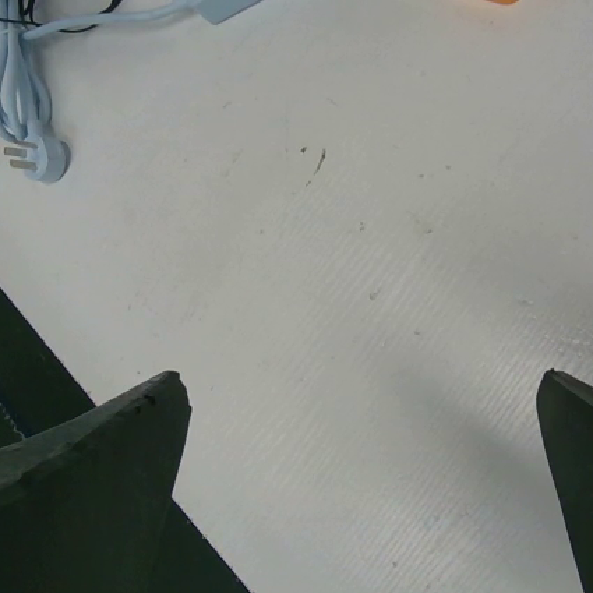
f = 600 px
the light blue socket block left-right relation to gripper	left
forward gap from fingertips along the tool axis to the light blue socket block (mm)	352
